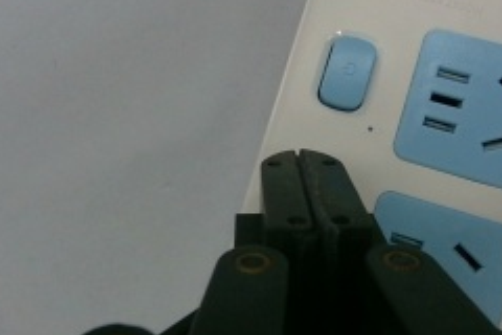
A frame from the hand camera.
Measure longest side of the blue switch at (348, 70). In millimetres, please. Number only. -> 18
will need to grip the blue switch at (348, 70), how wide is it
In millimetres, please. Number only. -> 11
Report the point-to-point distance between the power strip at (488, 32) and the blue switch at (348, 70). In millimetres, please. Number only. -> 36
Find the distance between the power strip at (488, 32) and the camera. In millimetres, please. Number only. -> 112
